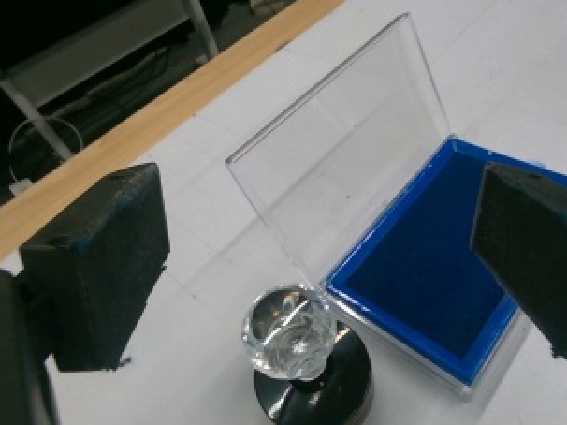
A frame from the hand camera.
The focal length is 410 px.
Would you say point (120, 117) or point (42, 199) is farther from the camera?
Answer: I'd go with point (120, 117).
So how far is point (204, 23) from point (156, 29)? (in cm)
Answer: It's about 20 cm.
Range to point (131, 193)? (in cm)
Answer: 9 cm from the camera.
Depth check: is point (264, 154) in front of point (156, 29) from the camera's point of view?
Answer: yes
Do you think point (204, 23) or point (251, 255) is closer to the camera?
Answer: Going with point (251, 255).
